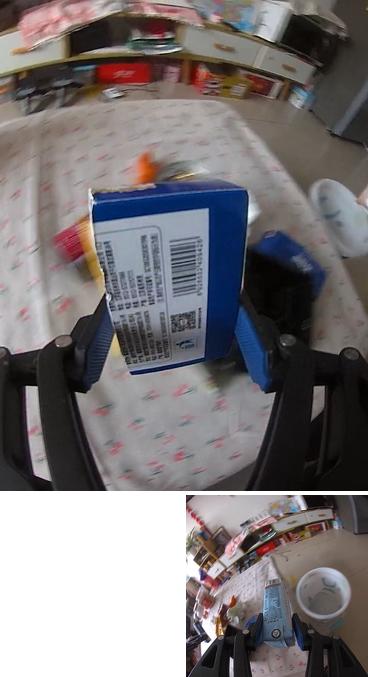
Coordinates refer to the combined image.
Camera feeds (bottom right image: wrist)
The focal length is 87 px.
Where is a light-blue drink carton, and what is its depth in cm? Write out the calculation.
Location: (276, 611)
Opposite edges: (263, 616), (290, 611)
Apparent size = sqrt((290 - 263)**2 + (616 - 611)**2) = 27 px
Real size ~ 3.7 cm
Depth = focal length * real size / apparent size = 87 * 3.7 / 27 = 11.9 cm
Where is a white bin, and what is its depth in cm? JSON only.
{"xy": [323, 593], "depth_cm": 38.3}
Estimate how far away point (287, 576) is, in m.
0.76
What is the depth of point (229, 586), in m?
0.49
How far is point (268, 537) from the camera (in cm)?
92.0
